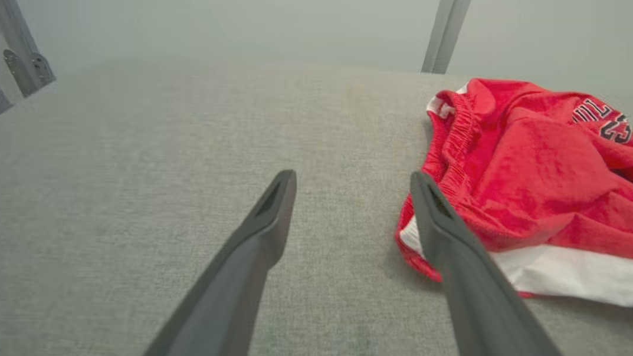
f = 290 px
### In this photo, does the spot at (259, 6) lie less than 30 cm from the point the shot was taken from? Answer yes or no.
No.

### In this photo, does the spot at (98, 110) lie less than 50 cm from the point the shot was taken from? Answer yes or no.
Yes.

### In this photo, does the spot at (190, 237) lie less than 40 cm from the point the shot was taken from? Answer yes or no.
Yes.

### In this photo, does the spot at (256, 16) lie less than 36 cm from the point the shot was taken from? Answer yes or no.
No.

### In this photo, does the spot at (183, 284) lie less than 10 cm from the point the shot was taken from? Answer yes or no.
No.

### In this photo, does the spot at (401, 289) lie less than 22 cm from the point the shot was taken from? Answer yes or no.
Yes.

